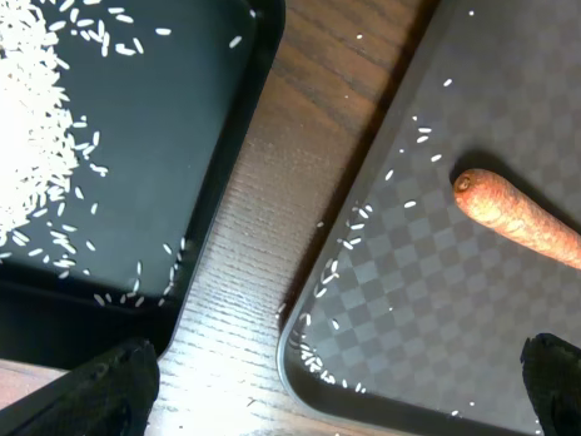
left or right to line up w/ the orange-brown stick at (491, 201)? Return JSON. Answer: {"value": "right"}
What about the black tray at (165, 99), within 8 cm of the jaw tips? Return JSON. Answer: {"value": false}
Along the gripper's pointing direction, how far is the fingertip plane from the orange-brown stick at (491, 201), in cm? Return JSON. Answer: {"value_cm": 12.2}
